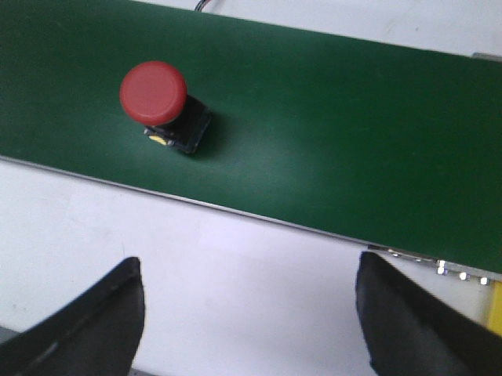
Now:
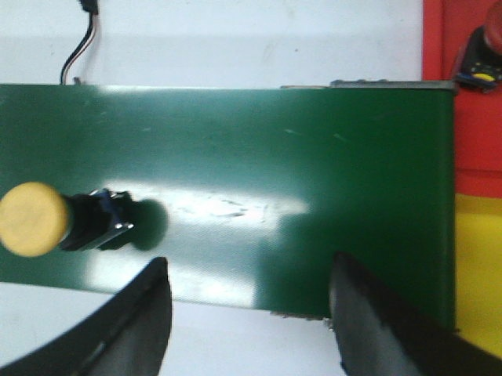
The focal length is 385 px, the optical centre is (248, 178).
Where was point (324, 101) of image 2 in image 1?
[466, 70]
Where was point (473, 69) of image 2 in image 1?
out of view
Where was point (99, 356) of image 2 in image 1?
on the gripper
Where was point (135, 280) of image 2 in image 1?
on the gripper
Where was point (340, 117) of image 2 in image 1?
[480, 86]
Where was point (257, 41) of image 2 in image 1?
[381, 15]
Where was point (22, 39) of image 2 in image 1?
out of view
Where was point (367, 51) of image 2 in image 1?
[483, 42]
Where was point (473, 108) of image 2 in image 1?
out of view
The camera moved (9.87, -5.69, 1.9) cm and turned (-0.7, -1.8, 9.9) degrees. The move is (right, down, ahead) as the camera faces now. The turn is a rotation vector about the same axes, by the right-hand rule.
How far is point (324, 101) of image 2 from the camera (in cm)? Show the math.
Match in image 1: (466, 70)
Lens distortion: small
Without the rotation = (466, 70) rotated by (0.7, 1.8, -9.9) degrees = (460, 25)
Shift in x = 460 − 324 = 136 px
Pixels from centre = 460 − 248 = 212 px
Depth = (focal length × move right − pixels from centre × move ahead) ÷ shift = (385 × 9.87 − 212 × 1.9) ÷ 136 = (3799.95 − 402.8) ÷ 136 = 3397.15 ÷ 136 = 25.0 cm
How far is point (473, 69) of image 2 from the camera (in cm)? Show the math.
Match in image 1: out of view, so can't triangulate
Depth ≈ 26.9 cm
